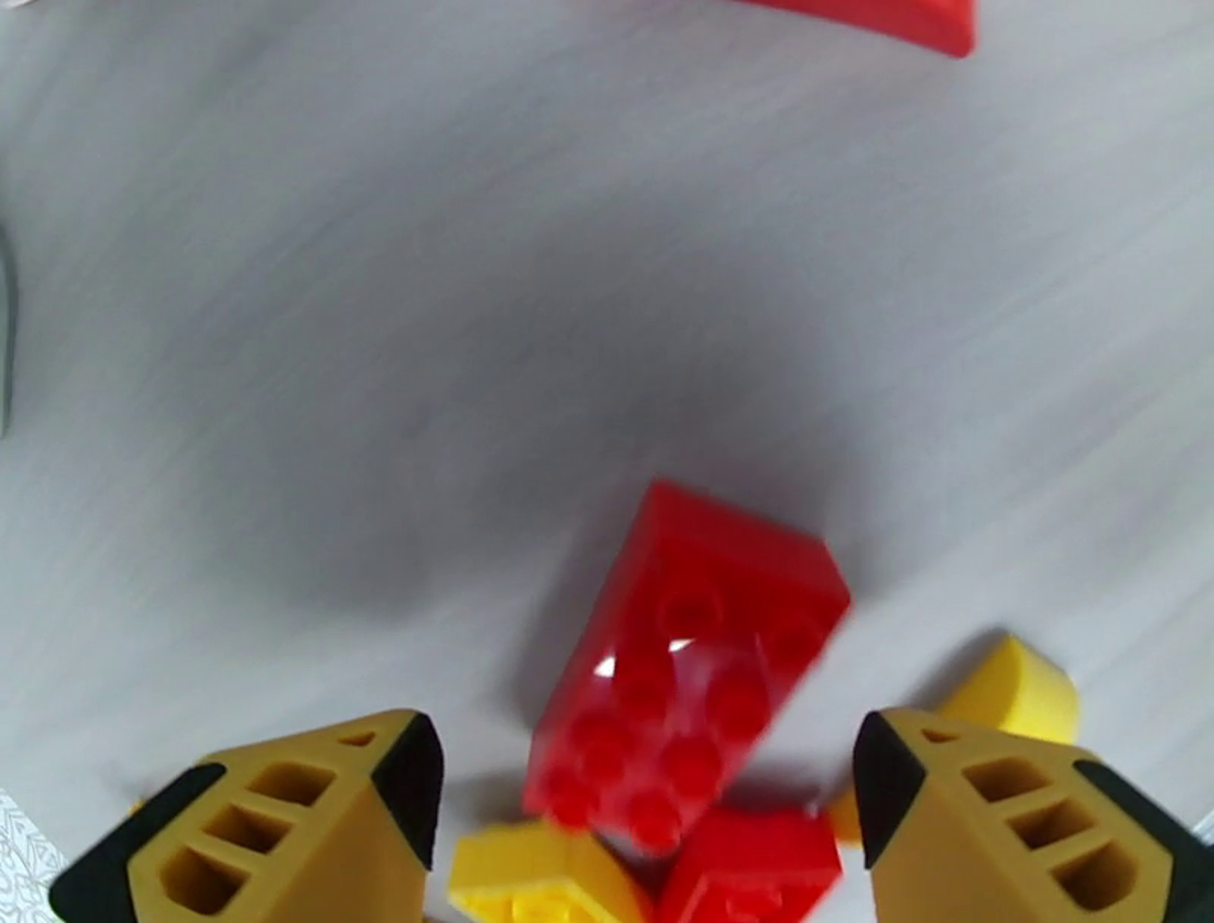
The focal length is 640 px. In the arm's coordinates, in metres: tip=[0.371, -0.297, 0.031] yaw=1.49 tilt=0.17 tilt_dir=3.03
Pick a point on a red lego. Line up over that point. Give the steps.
Red lego: pixel (718, 607)
Where the gripper would land: (641, 760)
Offset right in the picture: about 0.010 m
Offset up in the picture: about 0.029 m
Picture right, in the arm's axes = (cos(yaw), sin(yaw)) = (cos(1.49), sin(1.49)) = (0.081, 0.997)
Picture up, in the arm's axes = (-sin(yaw), cos(yaw)) = (-0.997, 0.081)
Move = offset right * picture right + offset up * picture up = 0.010 * (0.081, 0.997) + 0.029 * (-0.997, 0.081) = (-0.028, 0.012) m
Goal = tip + move = (0.371, -0.297) + (-0.028, 0.012) = (0.343, -0.285) m
Distance to move = sqrt((-0.028)^2 + 0.012^2) = 0.030 m
Lined up to begin with (within 0.02 m)? 0.030 >= 0.02, so no
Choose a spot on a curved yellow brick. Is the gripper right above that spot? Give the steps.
Curved yellow brick: pixel (1017, 694)
Where the gripper would land: (641, 760)
Offset right in the picture: about 0.075 m
Offset up in the picture: about -0.002 m
Picture right, in the arm's axes = (cos(yaw), sin(yaw)) = (cos(1.49), sin(1.49)) = (0.081, 0.997)
Picture up, in the arm's axes = (-sin(yaw), cos(yaw)) = (-0.997, 0.081)
Move = offset right * picture right + offset up * picture up = 0.075 * (0.081, 0.997) + (-0.002) * (-0.997, 0.081) = (0.008, 0.075) m
Goal = tip + move = (0.371, -0.297) + (0.008, 0.075) = (0.379, -0.222) m
Distance to move = sqrt(0.008^2 + 0.075^2) = 0.075 m
Lined up (within 0.02 m)? 0.075 >= 0.02, so no
